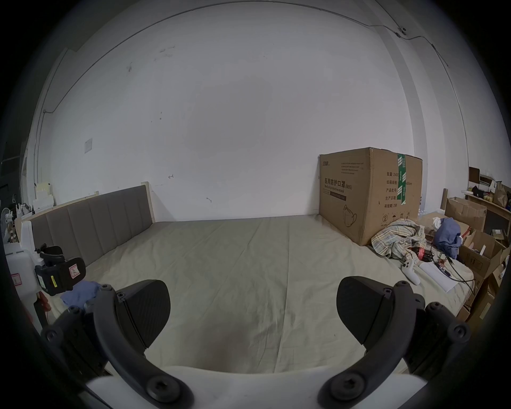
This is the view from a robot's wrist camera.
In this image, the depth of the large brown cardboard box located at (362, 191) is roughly 632 mm.
